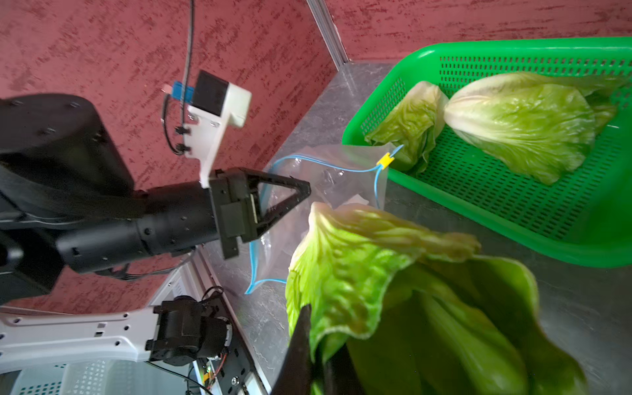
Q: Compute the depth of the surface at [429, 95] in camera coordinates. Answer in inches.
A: 15.1 in.
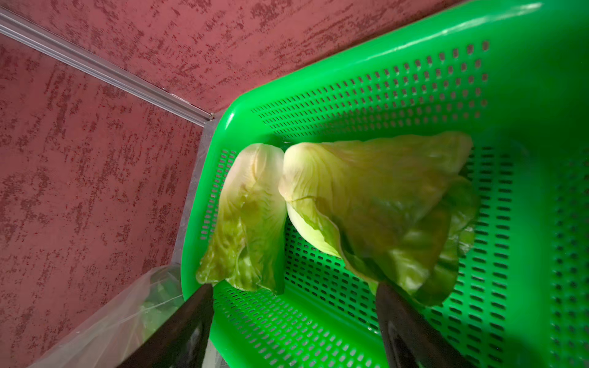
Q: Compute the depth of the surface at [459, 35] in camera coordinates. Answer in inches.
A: 5.0 in.
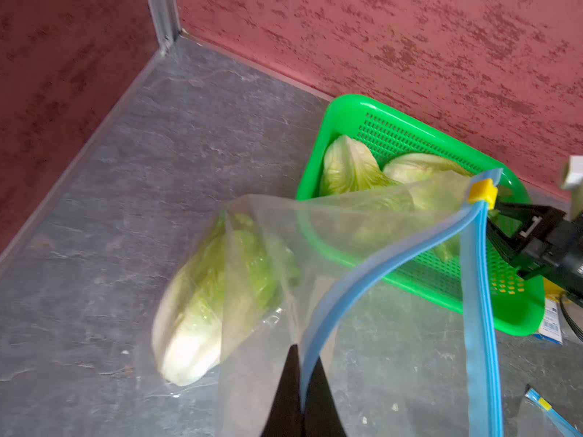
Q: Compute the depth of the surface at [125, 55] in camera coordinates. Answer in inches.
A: 17.3 in.
